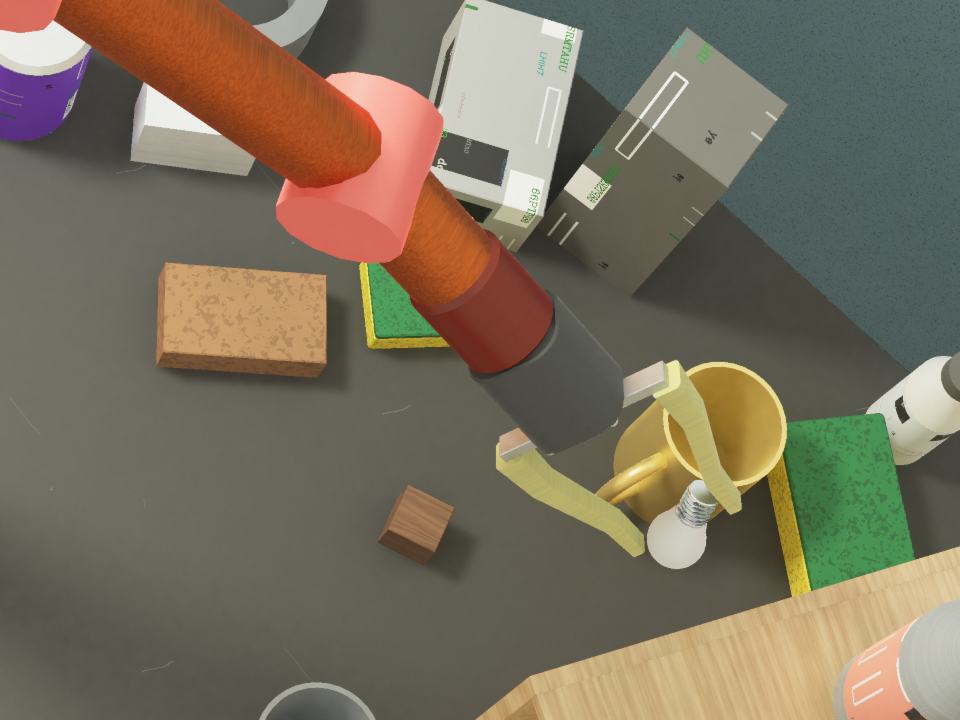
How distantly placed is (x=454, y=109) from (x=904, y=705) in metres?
0.576

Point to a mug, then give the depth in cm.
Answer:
(735, 432), 188.7 cm

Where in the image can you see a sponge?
(838,502)

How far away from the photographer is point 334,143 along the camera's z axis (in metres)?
1.271

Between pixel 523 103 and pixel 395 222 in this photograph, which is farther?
pixel 523 103

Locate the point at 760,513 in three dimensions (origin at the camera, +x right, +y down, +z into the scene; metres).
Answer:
(0.175, 0.096, 1.909)

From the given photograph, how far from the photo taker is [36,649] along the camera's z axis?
1.768m

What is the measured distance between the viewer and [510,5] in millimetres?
2554

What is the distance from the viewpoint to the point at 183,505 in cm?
181.7

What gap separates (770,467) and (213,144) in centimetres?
38.7

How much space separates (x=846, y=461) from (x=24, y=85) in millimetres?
551

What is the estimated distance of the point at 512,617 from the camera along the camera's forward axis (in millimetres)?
1847

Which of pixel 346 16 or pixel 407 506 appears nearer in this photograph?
pixel 407 506

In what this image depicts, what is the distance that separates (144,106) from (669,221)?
322mm

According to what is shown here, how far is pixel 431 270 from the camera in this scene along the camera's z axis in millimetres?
1337

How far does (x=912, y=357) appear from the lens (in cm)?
253.2

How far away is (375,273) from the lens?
1865 mm

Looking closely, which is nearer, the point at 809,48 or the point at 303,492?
the point at 303,492

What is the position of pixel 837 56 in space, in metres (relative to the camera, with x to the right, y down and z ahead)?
(0.267, -0.227, 2.289)
